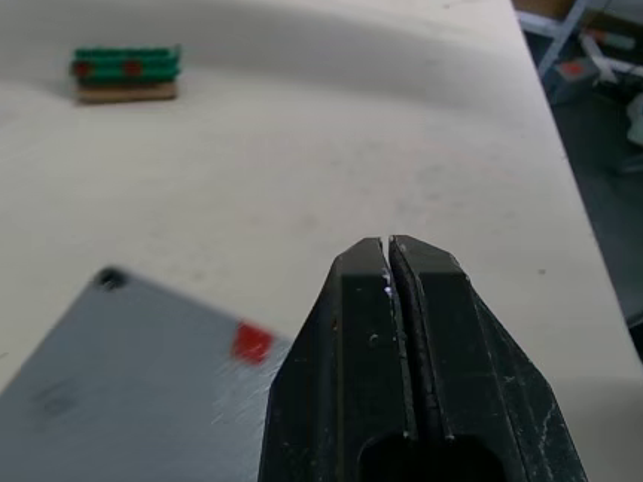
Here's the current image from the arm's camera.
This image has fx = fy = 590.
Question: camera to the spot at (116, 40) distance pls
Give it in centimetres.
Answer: Approx. 29.5 centimetres

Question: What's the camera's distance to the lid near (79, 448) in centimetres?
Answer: Approx. 12.2 centimetres

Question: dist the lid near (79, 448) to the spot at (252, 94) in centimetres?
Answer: Approx. 21.0 centimetres

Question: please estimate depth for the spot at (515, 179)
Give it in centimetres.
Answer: Approx. 31.0 centimetres

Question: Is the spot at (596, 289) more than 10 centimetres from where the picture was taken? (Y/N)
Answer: Y

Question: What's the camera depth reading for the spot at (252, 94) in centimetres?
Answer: Approx. 29.6 centimetres

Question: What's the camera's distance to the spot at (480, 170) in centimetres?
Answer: Approx. 30.7 centimetres

